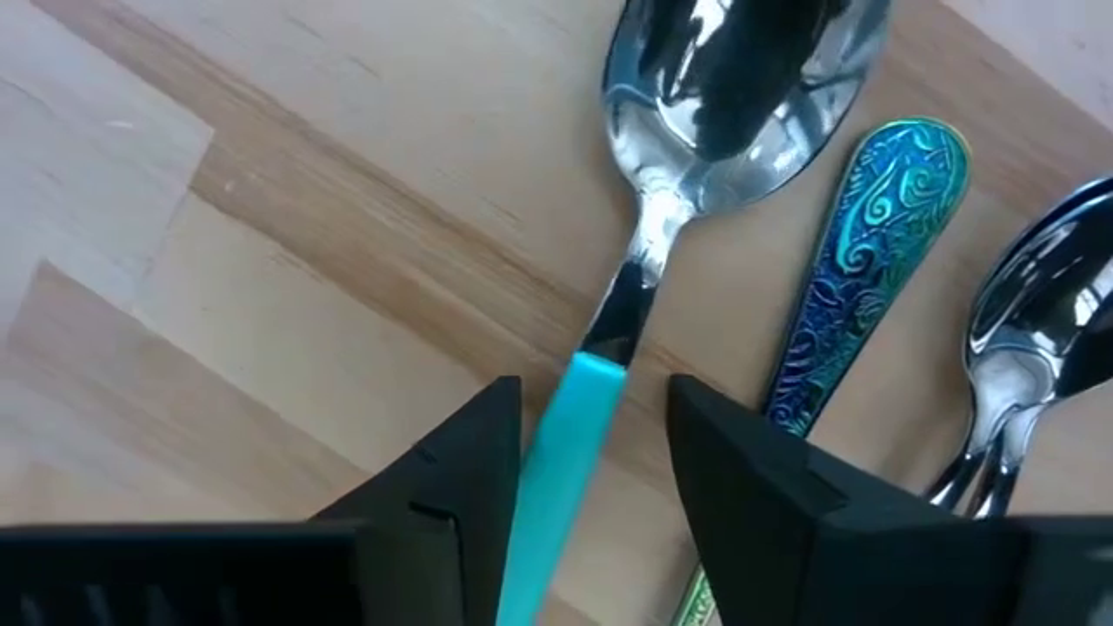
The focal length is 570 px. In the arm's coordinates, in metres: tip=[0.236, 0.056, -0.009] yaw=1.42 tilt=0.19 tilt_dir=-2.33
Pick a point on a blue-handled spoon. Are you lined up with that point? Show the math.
Blue-handled spoon: at (583, 409)
Where the gripper would land: (610, 407)
Gap right in the picture ≈ -0.003 m
Gap up in the picture ≈ 0.003 m
Picture right, in the arm's axes = (cos(yaw), sin(yaw)) = (cos(1.42), sin(1.42)) = (0.150, 0.989)
Picture up, in the arm's axes = (-sin(yaw), cos(yaw)) = (-0.989, 0.150)
Move = gap right * picture right + gap up * picture up = -0.003 * (0.150, 0.989) + 0.003 * (-0.989, 0.150) = (-0.003, -0.003) m
New position = tip + move = (0.236, 0.056) + (-0.003, -0.003) = (0.233, 0.053) m
Length of the move = sqrt((-0.003)^2 + (-0.003)^2) = 0.004 m
Lined up (within 0.02 m)? 0.004 < 0.02, so yes
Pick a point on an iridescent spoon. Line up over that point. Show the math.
Iridescent spoon: at (863, 261)
Where the gripper would land: (610, 407)
Gap right in the picture ≈ 0.042 m
Gap up in the picture ≈ 0.030 m
Picture right, in the arm's axes = (cos(yaw), sin(yaw)) = (cos(1.42), sin(1.42)) = (0.150, 0.989)
Picture up, in the arm's axes = (-sin(yaw), cos(yaw)) = (-0.989, 0.150)
Move = gap right * picture right + gap up * picture up = 0.042 * (0.150, 0.989) + 0.030 * (-0.989, 0.150) = (-0.023, 0.046) m
New position = tip + move = (0.236, 0.056) + (-0.023, 0.046) = (0.213, 0.102) m
Length of the move = sqrt((-0.023)^2 + 0.046^2) = 0.051 m
Lined up before moving (within 0.02 m)? 0.051 >= 0.02, so no
